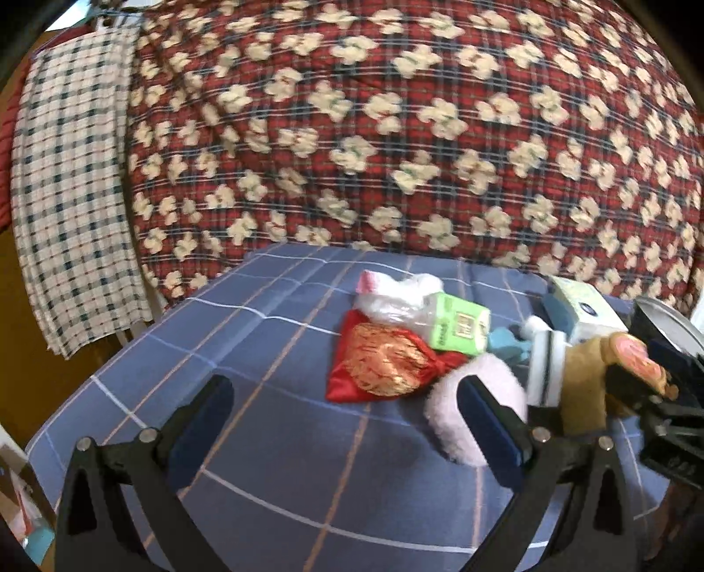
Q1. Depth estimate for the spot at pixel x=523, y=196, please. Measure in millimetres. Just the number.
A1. 360

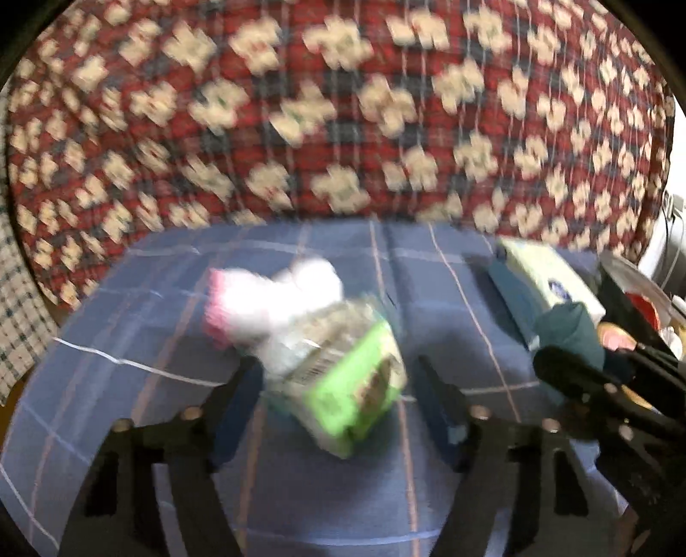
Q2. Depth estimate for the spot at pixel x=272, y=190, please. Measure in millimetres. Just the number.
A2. 332

